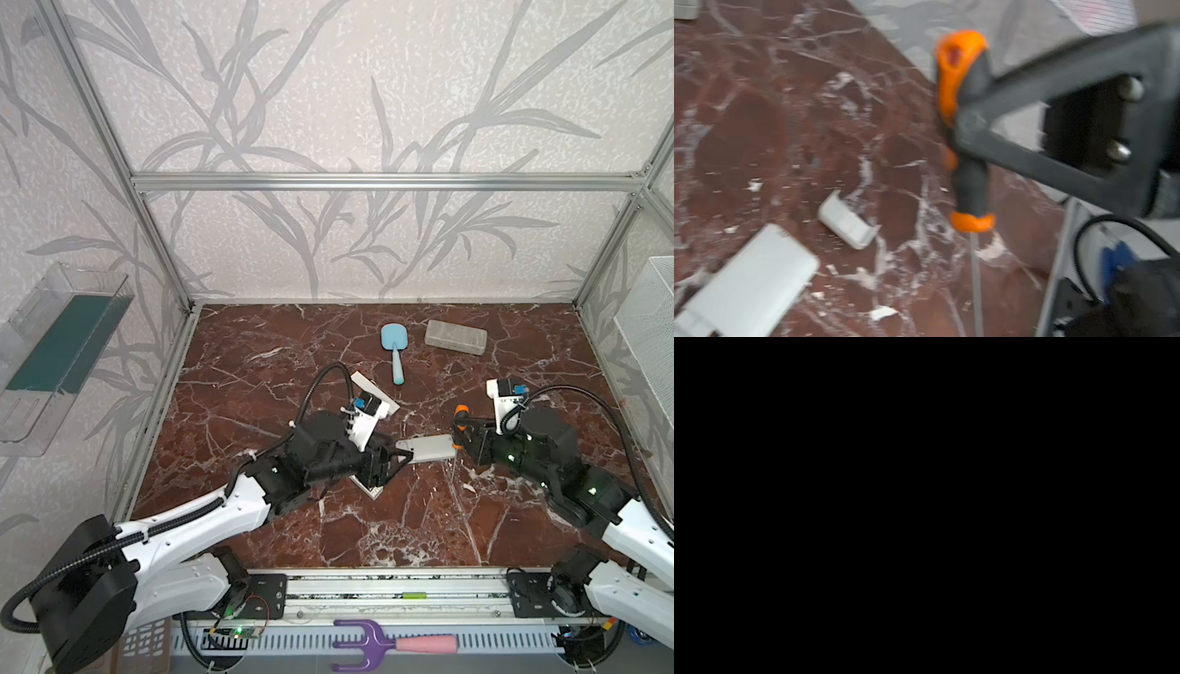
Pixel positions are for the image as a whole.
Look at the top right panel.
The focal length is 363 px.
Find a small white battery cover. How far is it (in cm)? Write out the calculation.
Position in the image: (847, 228)
Opposite edges: (824, 201), (871, 243)
Size in pixels = √((871 − 824)² + (243 − 201)²) = 63 px
Physical size ≈ 5.9 cm
Depth = focal length × physical size ÷ size in pixels = 363 × 5.9 ÷ 63 = 34.0 cm
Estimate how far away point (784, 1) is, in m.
0.528
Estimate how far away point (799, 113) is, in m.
0.415
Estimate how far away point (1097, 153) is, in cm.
14.6
